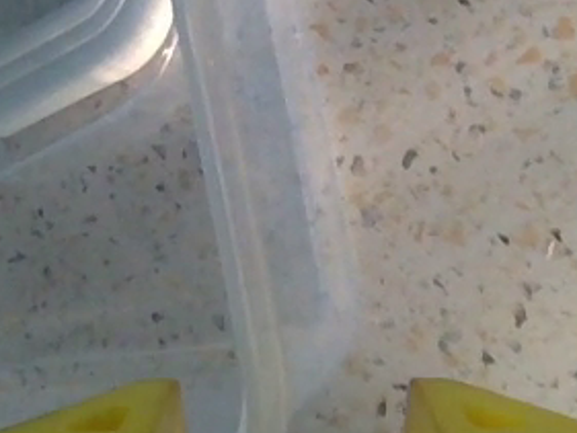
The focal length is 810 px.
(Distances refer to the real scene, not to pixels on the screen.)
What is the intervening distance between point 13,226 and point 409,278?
0.09 metres

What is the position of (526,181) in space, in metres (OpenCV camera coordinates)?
(0.037, -0.006, 0.127)

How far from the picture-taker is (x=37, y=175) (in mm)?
171

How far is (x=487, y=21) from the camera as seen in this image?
127 mm

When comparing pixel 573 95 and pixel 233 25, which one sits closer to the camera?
pixel 573 95

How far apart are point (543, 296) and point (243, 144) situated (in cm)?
5.9

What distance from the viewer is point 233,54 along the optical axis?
0.15m

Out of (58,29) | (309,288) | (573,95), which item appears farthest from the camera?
(58,29)

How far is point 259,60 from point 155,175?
3.2cm

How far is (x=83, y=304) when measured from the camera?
0.17 metres

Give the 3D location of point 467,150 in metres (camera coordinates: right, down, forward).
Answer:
(0.029, -0.011, 0.131)

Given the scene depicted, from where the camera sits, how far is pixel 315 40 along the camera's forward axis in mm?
141

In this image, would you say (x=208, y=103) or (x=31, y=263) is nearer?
(x=208, y=103)

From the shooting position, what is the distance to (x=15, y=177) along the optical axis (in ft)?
0.57

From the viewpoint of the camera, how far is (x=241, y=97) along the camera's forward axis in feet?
0.49

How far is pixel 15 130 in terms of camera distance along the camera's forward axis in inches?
6.81

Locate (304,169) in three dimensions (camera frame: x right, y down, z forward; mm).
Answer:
(3, -9, 144)

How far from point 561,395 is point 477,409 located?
0.05 meters

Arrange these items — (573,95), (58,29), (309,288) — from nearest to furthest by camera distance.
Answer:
1. (573,95)
2. (309,288)
3. (58,29)

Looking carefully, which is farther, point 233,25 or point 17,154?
point 17,154

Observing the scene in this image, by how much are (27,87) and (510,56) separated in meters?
0.10

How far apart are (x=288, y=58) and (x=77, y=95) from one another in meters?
0.05

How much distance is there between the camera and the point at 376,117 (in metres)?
0.14
